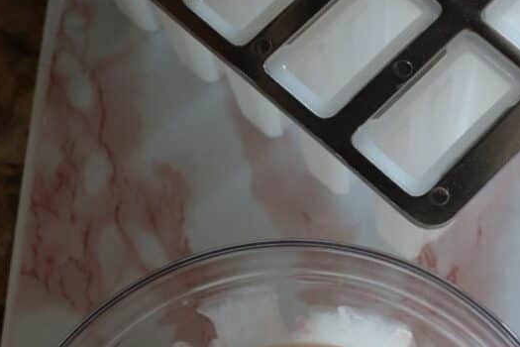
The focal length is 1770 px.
Question: What's the depth of the rectangular mold cavity at column 441, row 113 in this frame? A rough figure will do.
Answer: 65 cm.

